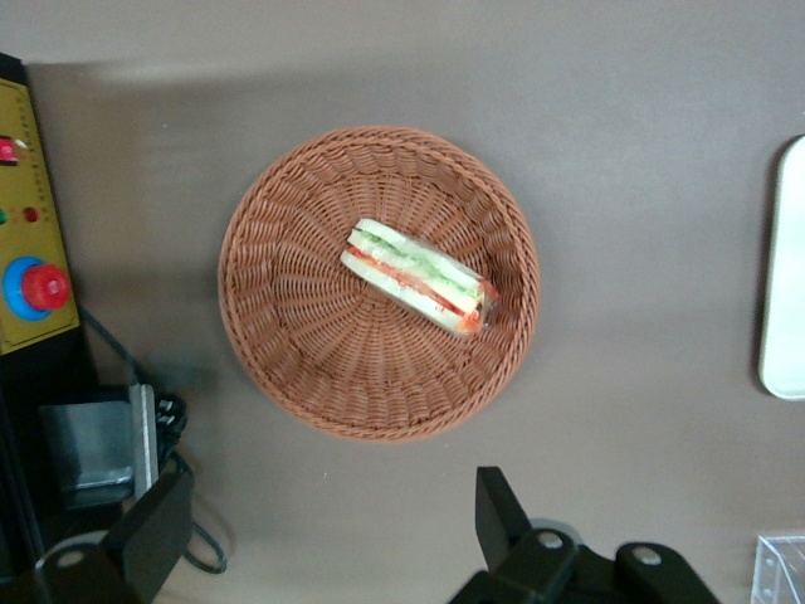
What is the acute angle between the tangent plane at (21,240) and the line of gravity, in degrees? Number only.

3

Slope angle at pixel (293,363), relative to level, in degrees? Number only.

55

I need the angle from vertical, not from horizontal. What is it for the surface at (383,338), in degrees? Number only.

87

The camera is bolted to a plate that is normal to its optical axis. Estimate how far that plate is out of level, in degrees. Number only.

13

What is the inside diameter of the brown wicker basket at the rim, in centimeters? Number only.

27.4

